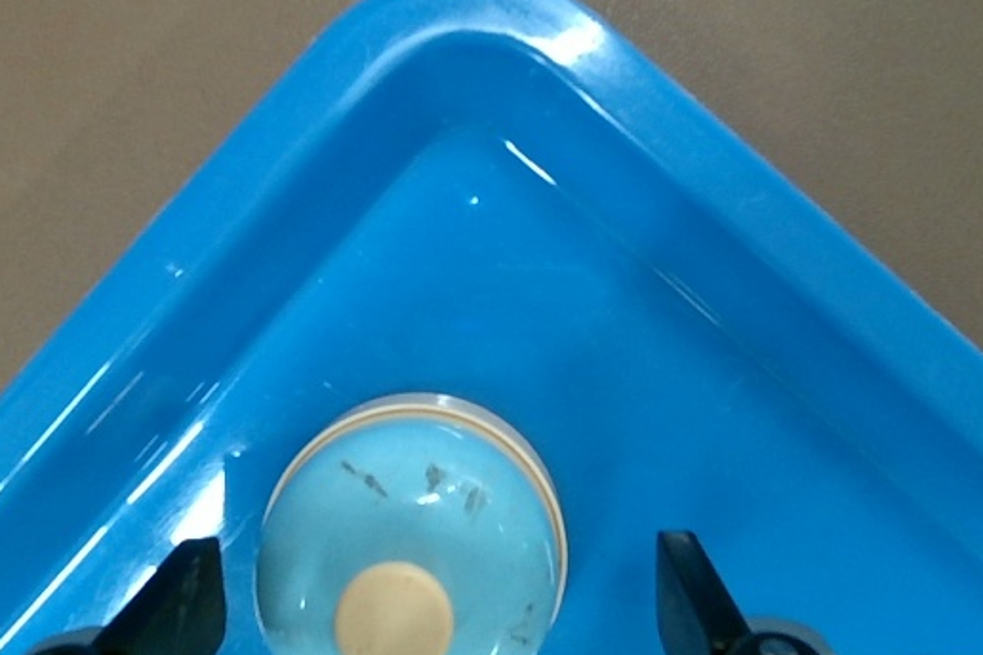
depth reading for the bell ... 12.7 cm
